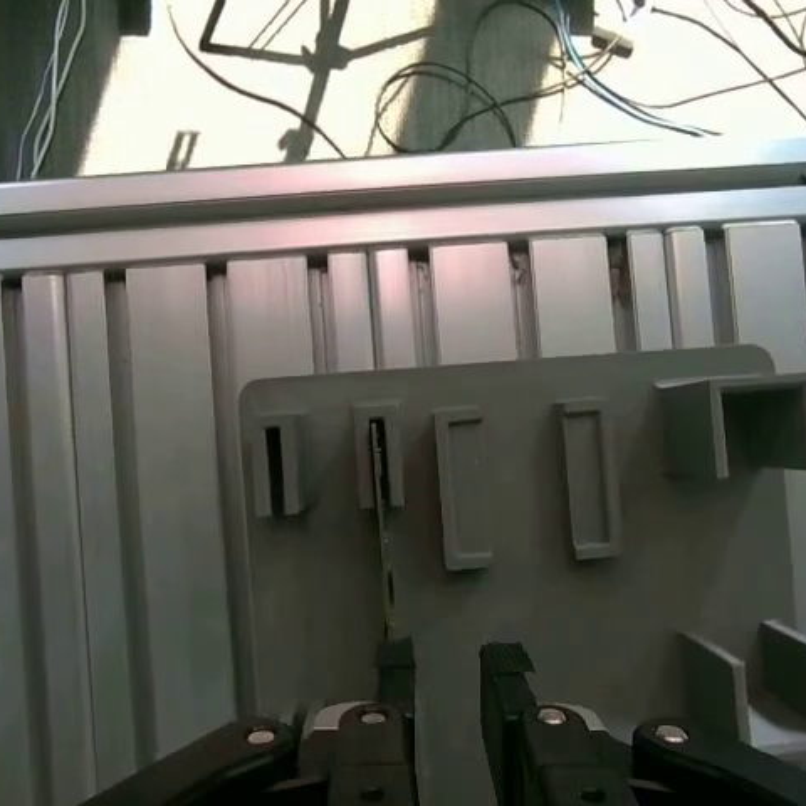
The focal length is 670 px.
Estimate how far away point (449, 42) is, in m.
1.111
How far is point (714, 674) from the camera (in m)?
0.225
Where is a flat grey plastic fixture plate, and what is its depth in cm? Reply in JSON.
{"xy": [643, 573], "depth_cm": 25.1}
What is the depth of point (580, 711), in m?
0.120
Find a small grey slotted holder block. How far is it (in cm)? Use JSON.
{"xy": [378, 457], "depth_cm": 22.9}
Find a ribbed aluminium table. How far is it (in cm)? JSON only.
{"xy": [39, 504], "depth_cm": 25.4}
